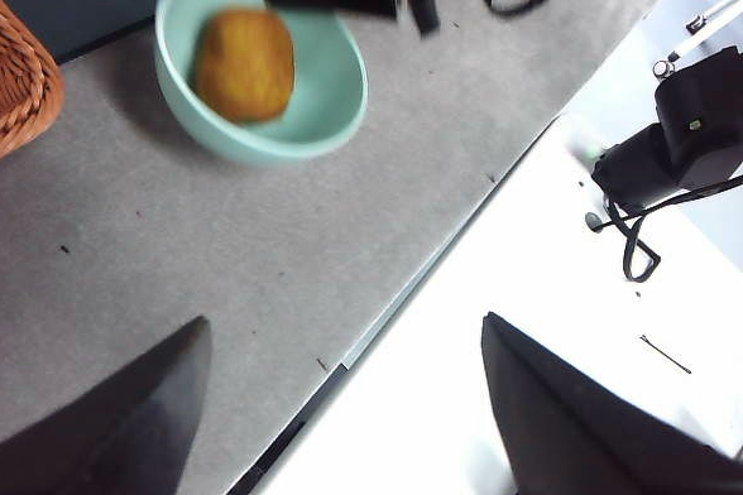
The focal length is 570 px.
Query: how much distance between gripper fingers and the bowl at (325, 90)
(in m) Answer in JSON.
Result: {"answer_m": 0.289}
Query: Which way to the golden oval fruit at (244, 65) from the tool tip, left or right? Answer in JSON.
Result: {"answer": "left"}
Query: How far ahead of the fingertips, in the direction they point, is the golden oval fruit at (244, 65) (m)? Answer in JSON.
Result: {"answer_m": 0.243}
